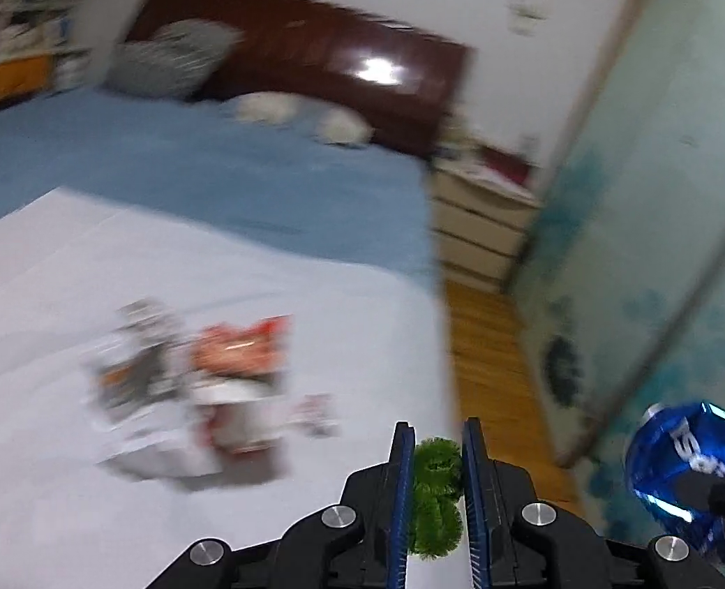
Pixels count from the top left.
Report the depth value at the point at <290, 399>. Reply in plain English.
Close to 0.412 meters.
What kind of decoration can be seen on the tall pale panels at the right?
They have blurry blue-green, flower-like shapes on a pale background.
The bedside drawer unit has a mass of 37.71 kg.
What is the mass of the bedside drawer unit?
37.71 kg
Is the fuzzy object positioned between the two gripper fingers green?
Yes, it's green
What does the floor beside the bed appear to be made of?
Wood or wood-look boards
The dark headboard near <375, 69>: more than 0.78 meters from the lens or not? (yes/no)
yes
